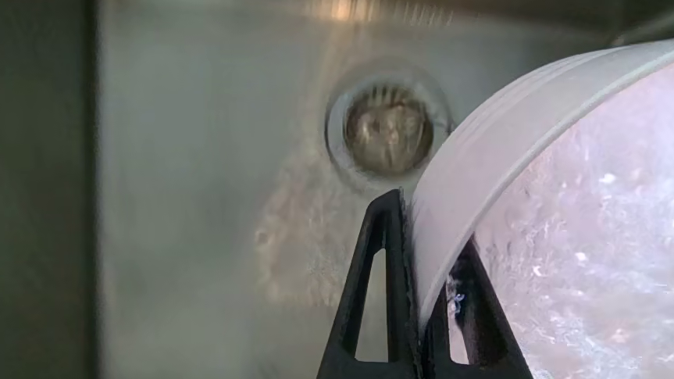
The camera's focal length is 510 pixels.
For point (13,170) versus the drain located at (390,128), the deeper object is the drain located at (390,128).
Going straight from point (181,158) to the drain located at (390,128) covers 18 centimetres.
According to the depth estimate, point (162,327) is 41 centimetres from the camera.
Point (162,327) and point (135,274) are 5 centimetres apart.
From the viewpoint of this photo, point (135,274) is 41 centimetres away.
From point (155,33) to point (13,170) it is 19 centimetres.
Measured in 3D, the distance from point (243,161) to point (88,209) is 12 centimetres.
